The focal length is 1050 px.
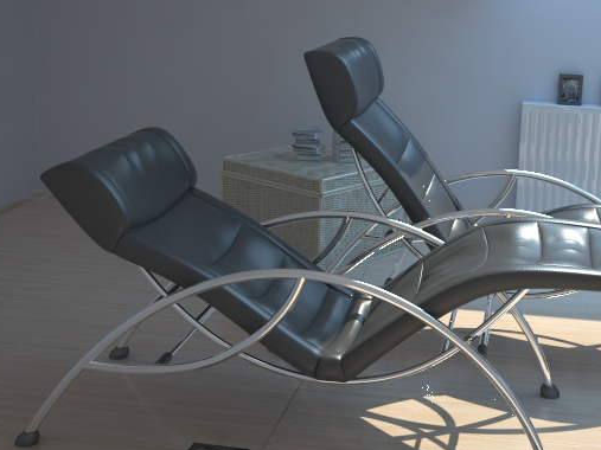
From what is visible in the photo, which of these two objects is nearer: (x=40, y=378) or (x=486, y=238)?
(x=486, y=238)

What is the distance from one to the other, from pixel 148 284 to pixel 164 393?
1.29 m

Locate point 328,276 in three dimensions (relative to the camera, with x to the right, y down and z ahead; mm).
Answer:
(89, 158, 3263)

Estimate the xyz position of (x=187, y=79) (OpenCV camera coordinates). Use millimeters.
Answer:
(-691, -899, 6563)

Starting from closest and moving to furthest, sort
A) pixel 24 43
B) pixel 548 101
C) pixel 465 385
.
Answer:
pixel 465 385, pixel 548 101, pixel 24 43

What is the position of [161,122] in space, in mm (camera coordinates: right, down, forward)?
(-859, -644, 6672)

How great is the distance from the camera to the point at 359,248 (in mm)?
5592

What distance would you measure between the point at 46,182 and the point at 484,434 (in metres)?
1.70

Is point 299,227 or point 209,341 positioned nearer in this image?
point 209,341

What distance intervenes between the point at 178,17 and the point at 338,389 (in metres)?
3.19

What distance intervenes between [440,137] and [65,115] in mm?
2374

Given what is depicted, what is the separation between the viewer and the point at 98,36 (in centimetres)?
662

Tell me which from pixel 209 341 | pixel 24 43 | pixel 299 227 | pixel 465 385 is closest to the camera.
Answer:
pixel 465 385

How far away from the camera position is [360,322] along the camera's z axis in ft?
12.5

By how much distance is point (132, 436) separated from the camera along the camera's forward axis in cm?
370

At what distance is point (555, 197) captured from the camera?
610 centimetres

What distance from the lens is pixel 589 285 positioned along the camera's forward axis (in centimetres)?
314

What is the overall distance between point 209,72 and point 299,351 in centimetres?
344

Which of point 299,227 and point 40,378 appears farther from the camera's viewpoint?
point 299,227

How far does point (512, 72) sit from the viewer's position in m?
6.09

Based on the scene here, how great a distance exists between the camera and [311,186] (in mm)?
5308

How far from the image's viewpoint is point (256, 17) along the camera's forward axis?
6.36 metres

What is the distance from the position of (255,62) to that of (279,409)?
304cm
